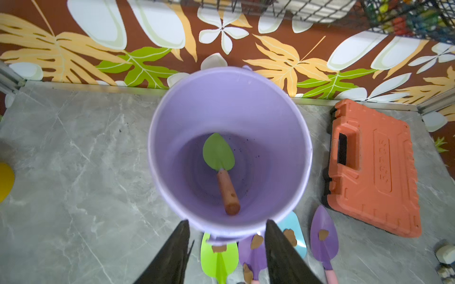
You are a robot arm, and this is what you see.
Suppose the robot wants the orange-red plastic case seen at <374, 169> dead centre in its view. Should it rotate the camera left or right?
right

From the middle of the image, which direction, left or right, should a sideways sweep go so that it reaches the border having never met the orange-red plastic case seen at <374, 169>?
left

